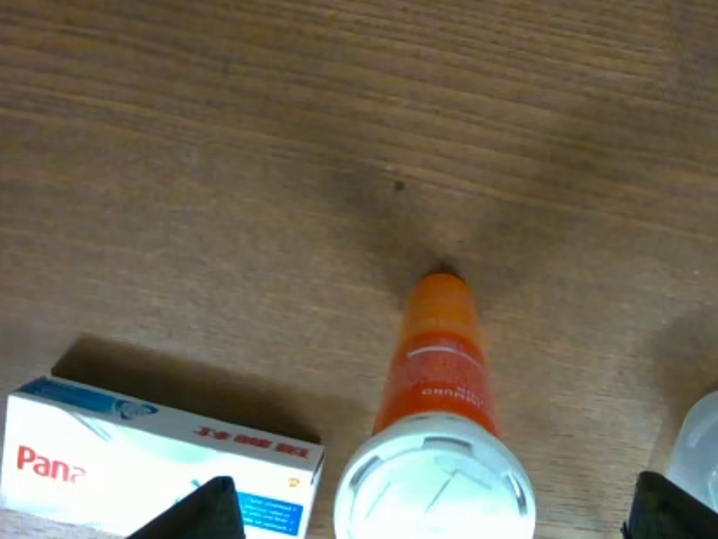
Relative to the gripper, how far over to the left or right is the white Panadol box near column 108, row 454?
1. right: 12.7cm
2. left: 12.7cm
Answer:
2. left: 12.7cm
What is the distance between the camera and the white cap?
1. 13.4cm
2. 9.5cm
Answer:
2. 9.5cm
Advance the TCP 6cm along its approach direction: would it remain short of the white Panadol box?
1. Yes
2. No
Answer:
1. Yes
Q: in the gripper frame, how should the end effector translate to align with the white cap?
Answer:
Left: 0.0cm / up: 0.1cm
